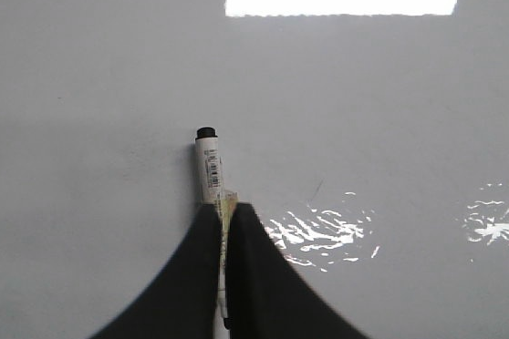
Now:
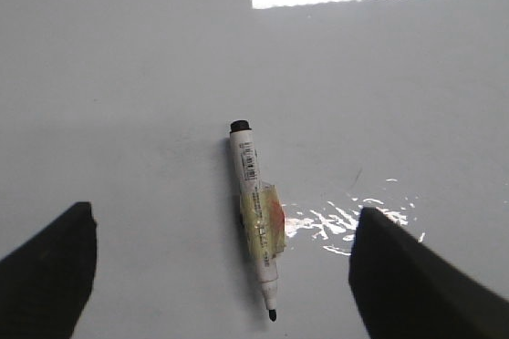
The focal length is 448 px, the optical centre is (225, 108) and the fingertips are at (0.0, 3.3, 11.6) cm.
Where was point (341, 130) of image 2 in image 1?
[305, 142]
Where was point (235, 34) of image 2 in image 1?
[208, 40]
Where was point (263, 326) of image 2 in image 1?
[218, 334]
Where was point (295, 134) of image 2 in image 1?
[260, 144]
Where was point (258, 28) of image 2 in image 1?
[231, 36]
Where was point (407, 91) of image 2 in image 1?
[369, 108]
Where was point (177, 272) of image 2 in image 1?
[134, 277]
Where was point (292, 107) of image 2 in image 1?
[259, 116]
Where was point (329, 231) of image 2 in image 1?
[287, 240]
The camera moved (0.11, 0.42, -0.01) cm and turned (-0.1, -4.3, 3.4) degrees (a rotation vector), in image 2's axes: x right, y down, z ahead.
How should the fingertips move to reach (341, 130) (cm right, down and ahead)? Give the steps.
In image 1: (305, 142)
Lens distortion: small
Without the rotation = (305, 142) rotated by (0.1, 4.3, -3.4) degrees = (342, 136)
Shift in y = 136 - 130 = 6 px, too small to triangulate
Depth ≈ 33.6 cm
Right of the camera = (x - centre x) · depth / focal length = (341 - 225) · 33.6 / 448 = 8.7 cm
Down from the camera = (y - centre y) · depth / focal length = (130 - 108) · 33.6 / 448 = 1.7 cm
Offset = (right, down, depth) - fingertips = (8.7, 1.7, 33.6) - (0.0, 3.3, 11.6) = (8.7, -1.6, 22.0) cm
Is that point where the fingertips would close? no
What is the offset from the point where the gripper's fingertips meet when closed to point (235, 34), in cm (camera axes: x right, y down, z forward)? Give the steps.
In image 1: (208, 40)
Lens distortion: small
Without the rotation = (208, 40) rotated by (0.1, 4.3, -3.4) degrees = (238, 39)
Shift in y = 39 - 34 = 5 px, too small to triangulate
Depth ≈ 34.7 cm
Right of the camera = (x - centre x) · depth / focal length = (235 - 225) · 34.7 / 448 = 0.8 cm
Down from the camera = (y - centre y) · depth / focal length = (34 - 108) · 34.7 / 448 = -5.7 cm
Offset = (right, down, depth) - fingertips = (0.8, -5.7, 34.7) - (0.0, 3.3, 11.6) = (0.8, -9.0, 23.1) cm
Is that point where the fingertips would close? no
